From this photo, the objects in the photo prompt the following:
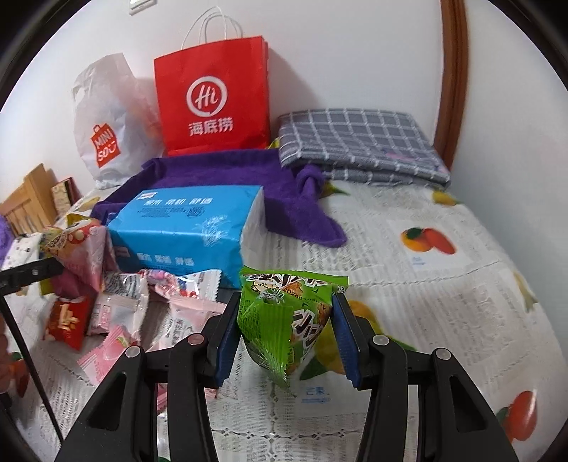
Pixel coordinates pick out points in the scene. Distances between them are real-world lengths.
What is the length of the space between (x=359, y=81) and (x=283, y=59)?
18.5cm

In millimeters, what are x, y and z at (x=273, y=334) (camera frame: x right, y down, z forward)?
(-6, 36, 81)

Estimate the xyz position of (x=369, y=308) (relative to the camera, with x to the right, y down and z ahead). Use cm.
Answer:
(6.6, 5.4, 16.4)

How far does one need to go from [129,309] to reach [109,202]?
0.23 metres

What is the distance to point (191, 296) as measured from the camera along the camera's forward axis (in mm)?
156

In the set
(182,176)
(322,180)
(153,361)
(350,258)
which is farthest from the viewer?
(182,176)

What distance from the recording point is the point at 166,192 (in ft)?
0.67

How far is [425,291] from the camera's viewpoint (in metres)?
0.17

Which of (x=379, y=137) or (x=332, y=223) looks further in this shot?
(x=379, y=137)

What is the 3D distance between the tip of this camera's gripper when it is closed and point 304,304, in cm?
3.3

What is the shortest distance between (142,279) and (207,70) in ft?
1.24

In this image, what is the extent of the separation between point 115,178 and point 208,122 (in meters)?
0.27

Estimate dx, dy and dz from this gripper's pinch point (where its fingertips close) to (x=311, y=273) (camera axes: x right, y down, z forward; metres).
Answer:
(0.012, -0.019, -0.006)

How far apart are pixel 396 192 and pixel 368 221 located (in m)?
0.12

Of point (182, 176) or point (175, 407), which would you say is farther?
point (182, 176)

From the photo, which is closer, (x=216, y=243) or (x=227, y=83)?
(x=216, y=243)

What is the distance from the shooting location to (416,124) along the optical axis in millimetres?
417

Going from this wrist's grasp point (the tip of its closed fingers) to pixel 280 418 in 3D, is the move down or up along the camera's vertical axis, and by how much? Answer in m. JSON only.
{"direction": "down", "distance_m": 0.067}

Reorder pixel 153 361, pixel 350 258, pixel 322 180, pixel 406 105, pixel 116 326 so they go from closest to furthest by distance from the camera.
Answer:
1. pixel 153 361
2. pixel 116 326
3. pixel 350 258
4. pixel 322 180
5. pixel 406 105

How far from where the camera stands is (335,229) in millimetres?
230

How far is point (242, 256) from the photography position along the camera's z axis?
0.523 ft

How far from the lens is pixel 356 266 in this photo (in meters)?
0.20

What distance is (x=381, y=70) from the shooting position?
0.37 metres

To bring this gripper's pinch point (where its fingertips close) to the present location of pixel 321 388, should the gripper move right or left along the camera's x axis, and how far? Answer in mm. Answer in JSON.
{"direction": "right", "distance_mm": 19}

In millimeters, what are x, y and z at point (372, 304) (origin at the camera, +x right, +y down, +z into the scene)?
(69, 51, 167)

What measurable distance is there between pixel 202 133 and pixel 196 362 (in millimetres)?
432

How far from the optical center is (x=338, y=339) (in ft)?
0.31
